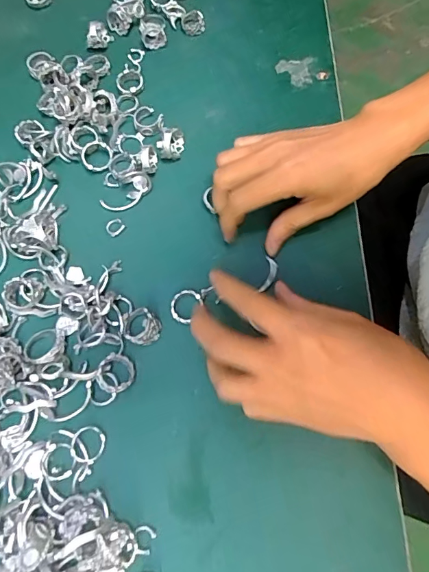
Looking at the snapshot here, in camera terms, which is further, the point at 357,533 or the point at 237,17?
the point at 237,17

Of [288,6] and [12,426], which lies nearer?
[12,426]

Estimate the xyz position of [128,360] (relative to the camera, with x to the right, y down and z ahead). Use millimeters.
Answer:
(-55, 45, 299)

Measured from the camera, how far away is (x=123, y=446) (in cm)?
29.0

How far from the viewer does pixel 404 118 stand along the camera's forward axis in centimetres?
27.6

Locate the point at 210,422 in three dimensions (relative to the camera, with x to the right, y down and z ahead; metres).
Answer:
(-0.001, 0.082, 0.290)

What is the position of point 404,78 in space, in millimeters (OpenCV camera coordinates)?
(597, -651, 1228)

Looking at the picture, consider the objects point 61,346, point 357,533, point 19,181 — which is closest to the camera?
point 357,533

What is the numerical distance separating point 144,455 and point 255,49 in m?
0.338

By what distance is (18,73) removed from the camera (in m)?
0.373

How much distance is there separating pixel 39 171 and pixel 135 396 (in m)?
0.185

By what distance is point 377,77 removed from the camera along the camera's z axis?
1.219 meters

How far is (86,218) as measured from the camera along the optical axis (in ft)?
1.071

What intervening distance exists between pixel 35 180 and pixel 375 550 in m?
0.333

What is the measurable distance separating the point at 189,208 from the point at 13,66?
218 mm

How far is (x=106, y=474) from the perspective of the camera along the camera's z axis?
286 mm

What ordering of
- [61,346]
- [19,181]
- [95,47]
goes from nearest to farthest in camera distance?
[61,346], [19,181], [95,47]

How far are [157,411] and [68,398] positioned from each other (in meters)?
0.058

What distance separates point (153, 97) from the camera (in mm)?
352

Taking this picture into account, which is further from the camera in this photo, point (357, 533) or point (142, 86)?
point (142, 86)

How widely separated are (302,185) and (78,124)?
7.71 inches

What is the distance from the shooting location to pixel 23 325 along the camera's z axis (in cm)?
30.9

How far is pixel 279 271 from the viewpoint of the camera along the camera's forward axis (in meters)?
0.310
